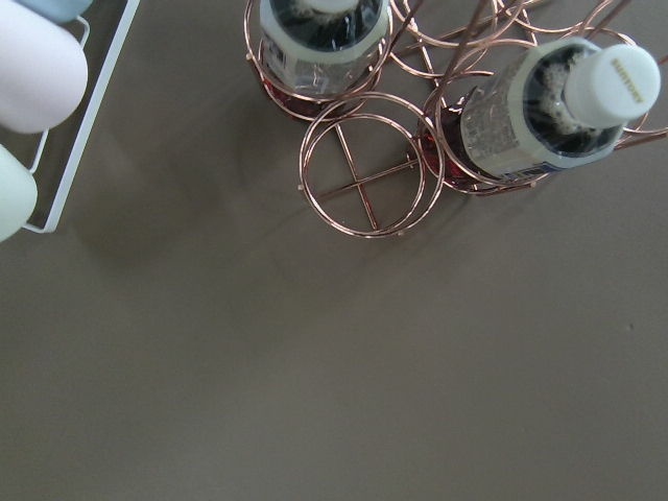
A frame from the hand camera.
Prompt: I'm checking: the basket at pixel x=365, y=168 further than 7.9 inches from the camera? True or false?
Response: True

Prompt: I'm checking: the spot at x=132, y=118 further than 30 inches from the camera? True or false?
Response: False

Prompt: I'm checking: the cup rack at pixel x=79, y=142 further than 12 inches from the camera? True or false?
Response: True

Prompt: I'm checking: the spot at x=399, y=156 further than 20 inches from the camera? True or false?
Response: False

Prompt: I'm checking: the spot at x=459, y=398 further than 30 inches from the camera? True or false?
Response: False

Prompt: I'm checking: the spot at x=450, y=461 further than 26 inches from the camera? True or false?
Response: False

